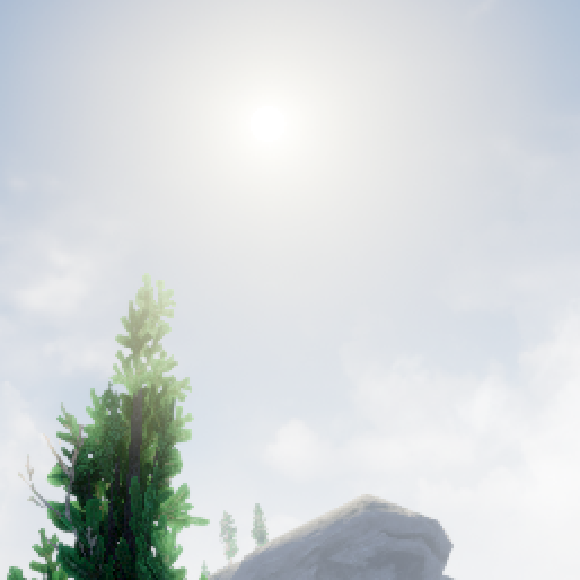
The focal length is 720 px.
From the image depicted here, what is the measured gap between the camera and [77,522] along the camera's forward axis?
3.20 metres

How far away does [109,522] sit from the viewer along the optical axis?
336 cm

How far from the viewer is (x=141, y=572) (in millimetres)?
3050

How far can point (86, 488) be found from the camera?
353 centimetres

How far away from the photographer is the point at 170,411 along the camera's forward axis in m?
3.84

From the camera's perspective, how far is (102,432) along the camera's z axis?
3.49 metres

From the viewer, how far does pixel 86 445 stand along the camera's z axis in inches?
136

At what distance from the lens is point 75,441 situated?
359cm

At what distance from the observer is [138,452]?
3.64 metres
